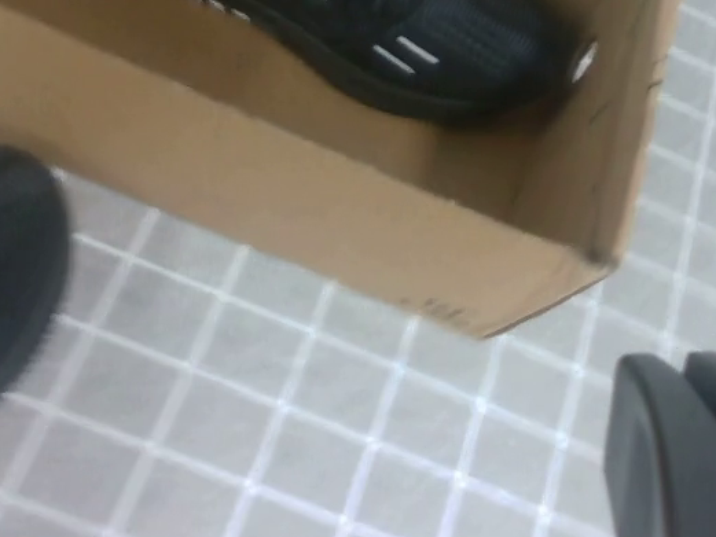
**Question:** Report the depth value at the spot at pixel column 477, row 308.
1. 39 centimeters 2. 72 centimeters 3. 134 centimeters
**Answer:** 1

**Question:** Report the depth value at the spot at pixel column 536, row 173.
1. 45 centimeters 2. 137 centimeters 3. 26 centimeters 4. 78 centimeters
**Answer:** 1

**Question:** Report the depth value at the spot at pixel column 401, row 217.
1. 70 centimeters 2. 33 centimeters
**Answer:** 2

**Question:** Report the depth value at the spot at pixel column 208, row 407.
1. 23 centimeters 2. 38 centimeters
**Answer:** 2

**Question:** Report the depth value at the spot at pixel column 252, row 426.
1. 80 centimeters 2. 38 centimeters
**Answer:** 2

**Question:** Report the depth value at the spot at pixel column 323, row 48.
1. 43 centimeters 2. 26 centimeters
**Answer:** 1

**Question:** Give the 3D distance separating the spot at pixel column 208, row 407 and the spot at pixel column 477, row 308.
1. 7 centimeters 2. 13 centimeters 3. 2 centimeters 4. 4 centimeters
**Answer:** 2

